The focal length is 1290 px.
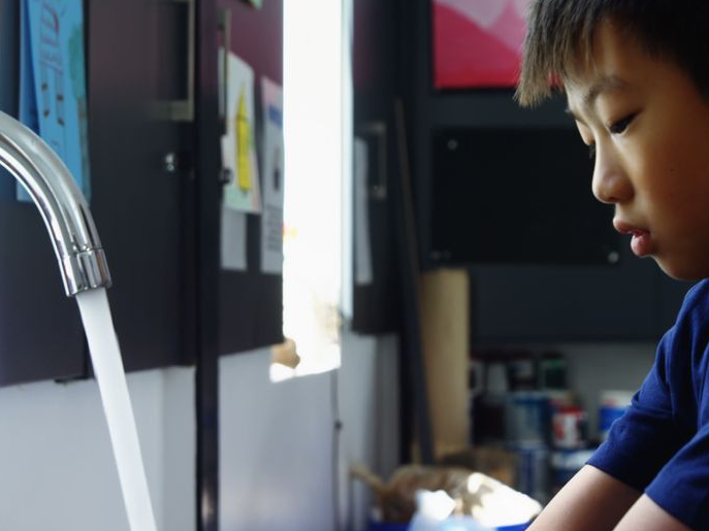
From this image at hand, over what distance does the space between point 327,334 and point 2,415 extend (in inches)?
67.6

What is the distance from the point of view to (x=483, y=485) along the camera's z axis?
114 inches

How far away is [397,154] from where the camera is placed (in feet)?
12.3

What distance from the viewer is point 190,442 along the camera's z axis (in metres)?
1.97

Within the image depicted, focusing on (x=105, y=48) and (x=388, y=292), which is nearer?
(x=105, y=48)

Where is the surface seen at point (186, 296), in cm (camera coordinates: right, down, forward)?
(-25, 5, 192)

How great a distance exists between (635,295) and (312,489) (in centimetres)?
145

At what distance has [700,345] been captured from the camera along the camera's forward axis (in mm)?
891

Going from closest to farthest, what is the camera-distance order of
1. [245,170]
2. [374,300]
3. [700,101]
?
[700,101] < [245,170] < [374,300]

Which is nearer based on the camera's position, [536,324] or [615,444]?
[615,444]

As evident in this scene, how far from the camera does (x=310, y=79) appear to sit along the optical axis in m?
3.05

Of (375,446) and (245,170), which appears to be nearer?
(245,170)

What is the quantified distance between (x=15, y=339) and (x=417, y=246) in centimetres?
260

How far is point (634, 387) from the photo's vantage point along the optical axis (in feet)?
13.3

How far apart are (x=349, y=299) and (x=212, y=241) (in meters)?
1.20

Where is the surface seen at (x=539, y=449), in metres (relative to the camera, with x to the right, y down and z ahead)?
(0.53, 0.53, 3.70)

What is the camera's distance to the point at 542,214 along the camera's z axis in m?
3.87

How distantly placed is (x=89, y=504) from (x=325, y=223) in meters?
1.59

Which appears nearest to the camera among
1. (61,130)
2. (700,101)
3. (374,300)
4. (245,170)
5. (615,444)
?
(700,101)

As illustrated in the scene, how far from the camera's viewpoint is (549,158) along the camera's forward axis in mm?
3854

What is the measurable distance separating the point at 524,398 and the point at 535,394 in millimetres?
38

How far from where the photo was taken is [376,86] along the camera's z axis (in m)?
3.53

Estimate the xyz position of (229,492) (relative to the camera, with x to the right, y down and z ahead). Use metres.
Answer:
(-0.21, 0.38, 2.17)
